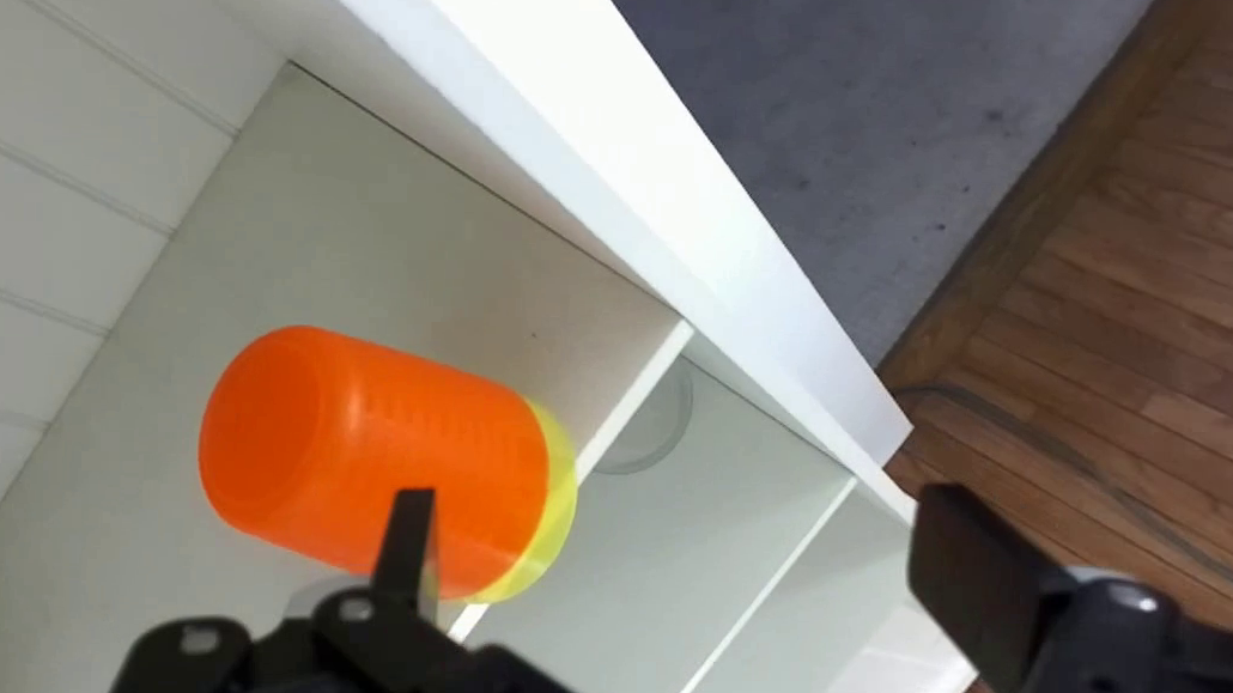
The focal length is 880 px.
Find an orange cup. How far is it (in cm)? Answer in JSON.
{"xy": [345, 423], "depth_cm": 22.0}
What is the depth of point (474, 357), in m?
0.334
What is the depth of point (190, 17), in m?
0.417
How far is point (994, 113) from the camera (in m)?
1.917
